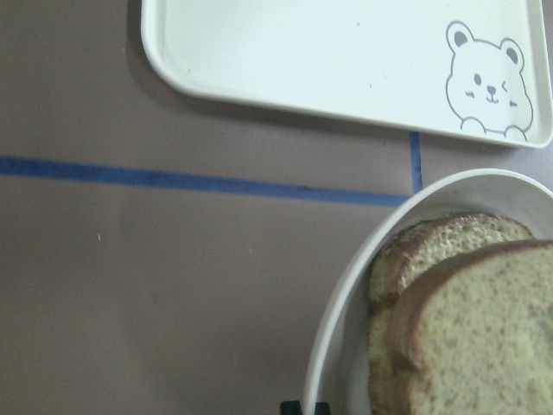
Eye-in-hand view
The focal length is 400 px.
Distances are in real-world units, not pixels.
The straight-line distance between the point at (447, 212) and the point at (55, 361) is 8 in.
Of the point at (161, 125) and the point at (467, 190), the camera is farther from the point at (161, 125).
The estimated depth of the point at (157, 214) from the camera is 9 in.
